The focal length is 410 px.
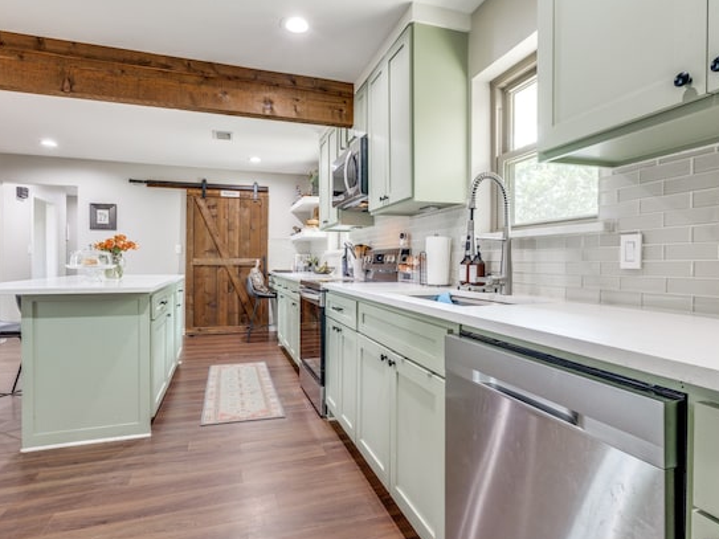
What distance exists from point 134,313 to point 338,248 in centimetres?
299

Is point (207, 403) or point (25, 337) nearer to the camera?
point (25, 337)

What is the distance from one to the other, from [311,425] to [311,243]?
3949 mm

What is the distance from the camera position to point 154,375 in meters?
2.63

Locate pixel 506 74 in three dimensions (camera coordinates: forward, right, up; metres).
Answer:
(2.21, 0.78, 1.04)

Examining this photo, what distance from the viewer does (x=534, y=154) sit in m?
2.03

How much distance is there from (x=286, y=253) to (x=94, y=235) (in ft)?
8.44

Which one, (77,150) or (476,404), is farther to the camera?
(77,150)

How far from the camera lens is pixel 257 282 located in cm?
542

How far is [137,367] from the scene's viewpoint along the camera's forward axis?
2376 mm

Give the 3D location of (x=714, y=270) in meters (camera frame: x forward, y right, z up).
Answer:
(1.17, 1.00, 0.00)

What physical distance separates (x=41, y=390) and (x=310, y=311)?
1607 mm

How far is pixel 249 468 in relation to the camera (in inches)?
81.9

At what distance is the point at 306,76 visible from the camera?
10.4 ft

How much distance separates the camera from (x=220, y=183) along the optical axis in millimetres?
5987

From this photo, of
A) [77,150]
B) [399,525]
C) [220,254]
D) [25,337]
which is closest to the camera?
[399,525]

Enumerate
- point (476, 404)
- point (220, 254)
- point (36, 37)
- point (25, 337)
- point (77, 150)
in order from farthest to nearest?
1. point (220, 254)
2. point (77, 150)
3. point (36, 37)
4. point (25, 337)
5. point (476, 404)

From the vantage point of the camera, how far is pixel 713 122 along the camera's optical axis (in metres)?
1.05

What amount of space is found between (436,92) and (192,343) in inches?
165

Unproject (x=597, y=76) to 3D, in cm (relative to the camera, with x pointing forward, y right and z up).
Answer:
(117, 67, 54)

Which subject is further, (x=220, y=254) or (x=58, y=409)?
(x=220, y=254)

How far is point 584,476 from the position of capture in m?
0.79

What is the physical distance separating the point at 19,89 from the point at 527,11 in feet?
9.90
